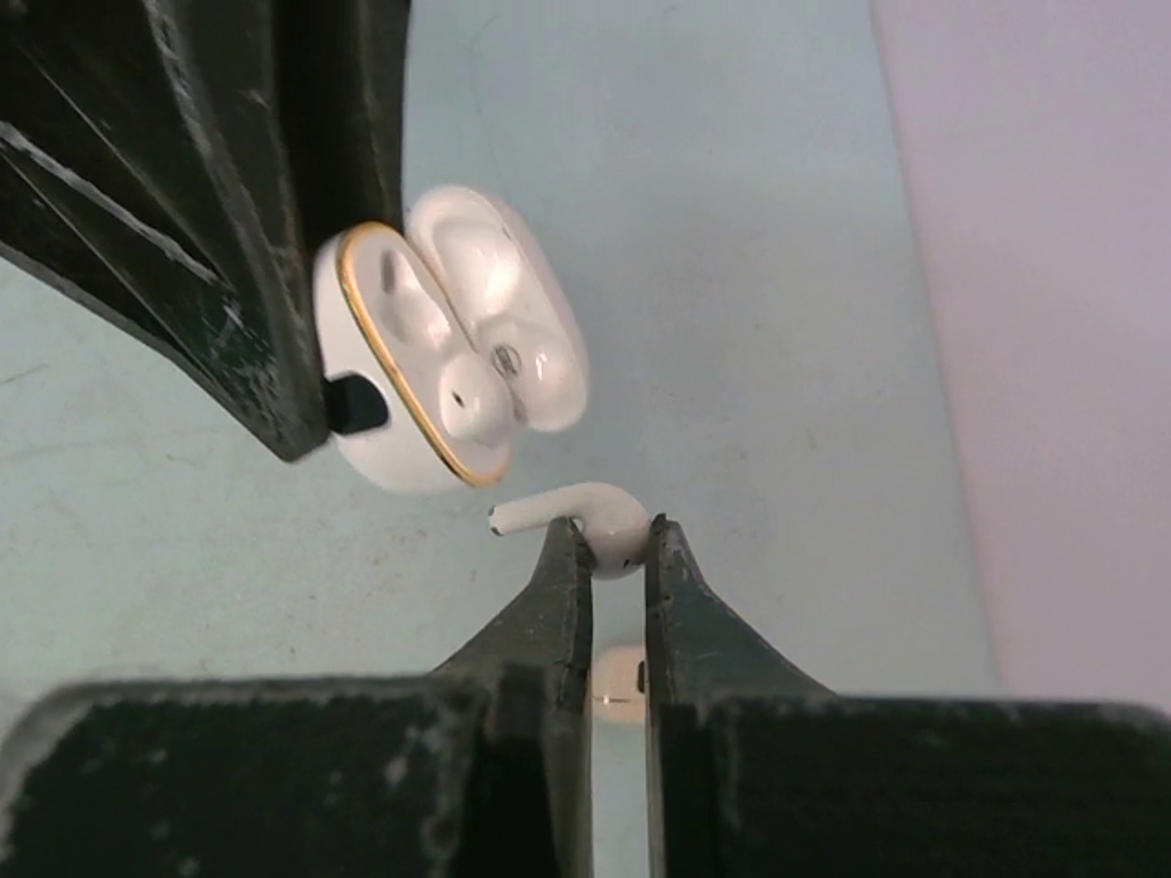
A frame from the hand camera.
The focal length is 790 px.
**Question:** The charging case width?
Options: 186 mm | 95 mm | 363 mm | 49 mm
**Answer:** 49 mm

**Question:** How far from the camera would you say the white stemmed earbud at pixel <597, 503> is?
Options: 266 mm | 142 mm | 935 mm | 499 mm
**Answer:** 142 mm

